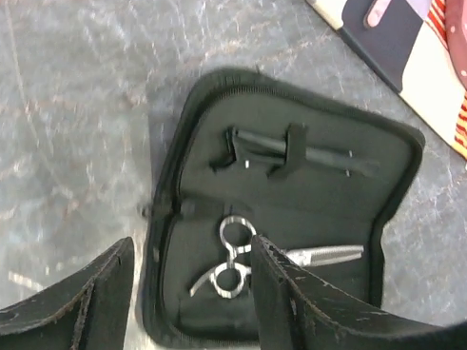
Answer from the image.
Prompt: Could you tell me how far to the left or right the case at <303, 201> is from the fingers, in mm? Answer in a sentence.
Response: Seen from the wrist camera, the case at <303, 201> is offset from the fingertips by 87 mm right.

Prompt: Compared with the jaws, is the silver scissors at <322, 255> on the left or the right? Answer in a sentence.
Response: With respect to the fingers, the silver scissors at <322, 255> are located on the right.

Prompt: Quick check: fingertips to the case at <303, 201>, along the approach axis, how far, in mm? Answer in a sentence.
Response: The along-axis distance from the fingertips to the case at <303, 201> works out to 108 mm.

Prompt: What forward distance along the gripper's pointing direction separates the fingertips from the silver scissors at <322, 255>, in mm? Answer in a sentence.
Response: The forward offset of the silver scissors at <322, 255> from the gripper's fingertips along the gripper's pointing direction is 82 mm.

